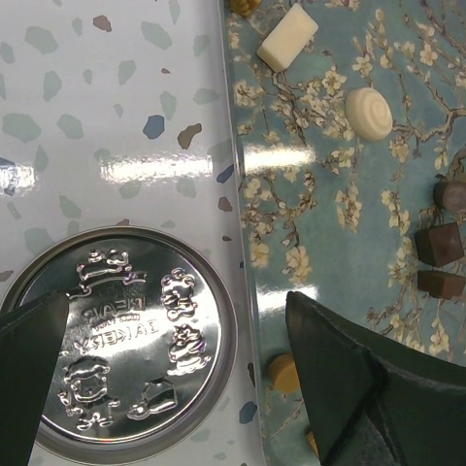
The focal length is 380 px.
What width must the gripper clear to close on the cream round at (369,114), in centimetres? 2.6 centimetres.
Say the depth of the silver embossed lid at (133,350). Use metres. 0.230 metres.
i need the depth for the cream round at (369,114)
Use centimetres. 24.6 centimetres.
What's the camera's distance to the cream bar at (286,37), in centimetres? 22.6 centimetres.
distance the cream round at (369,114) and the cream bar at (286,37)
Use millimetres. 74 millimetres.
